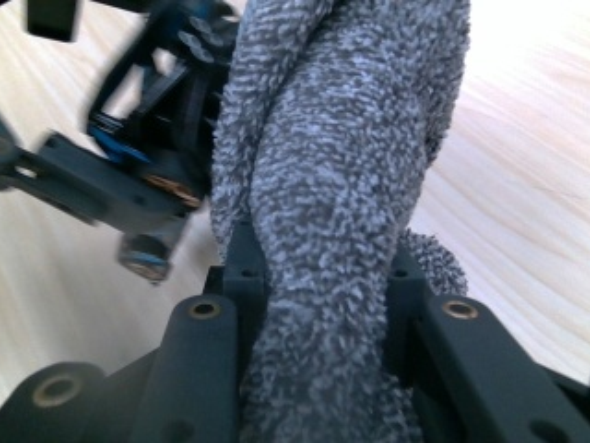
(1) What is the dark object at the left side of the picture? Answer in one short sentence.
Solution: It is a black mechanical device with jointed parts, which looks like part of another robot arm or gripper.
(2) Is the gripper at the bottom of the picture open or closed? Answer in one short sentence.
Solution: The gripper is closed around the fabric, with its jaws held apart by the material between them.
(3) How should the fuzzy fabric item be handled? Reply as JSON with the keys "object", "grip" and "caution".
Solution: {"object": "fuzzy grey fabric item", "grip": "pinch a thick fold firmly, as it is soft and can be squeezed", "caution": "move slowly so that loose parts do not snag on nearby equipment"}
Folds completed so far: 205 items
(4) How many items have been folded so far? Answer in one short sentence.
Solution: So far, 205 items have been folded.
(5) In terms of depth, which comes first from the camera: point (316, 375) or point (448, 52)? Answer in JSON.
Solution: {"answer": "point (316, 375)"}
